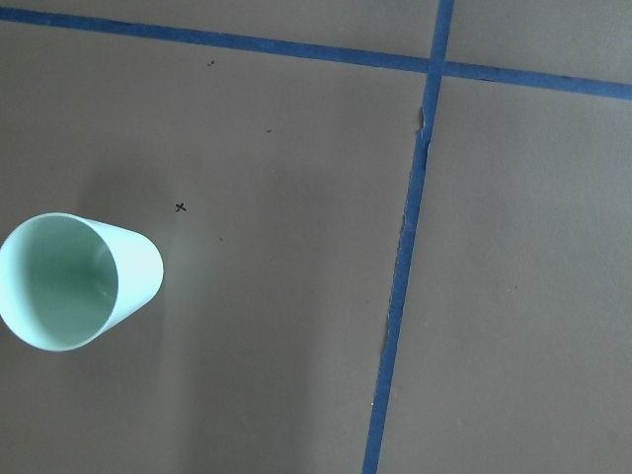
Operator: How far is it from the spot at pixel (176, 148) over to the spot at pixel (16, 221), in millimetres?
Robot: 134 millimetres
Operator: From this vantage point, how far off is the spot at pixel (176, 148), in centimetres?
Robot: 33.1 centimetres
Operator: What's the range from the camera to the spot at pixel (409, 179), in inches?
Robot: 12.6 inches
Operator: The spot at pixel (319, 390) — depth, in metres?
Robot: 0.326 metres
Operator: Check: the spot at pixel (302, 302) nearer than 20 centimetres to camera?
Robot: no
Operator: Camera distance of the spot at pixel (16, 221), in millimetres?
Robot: 341 millimetres
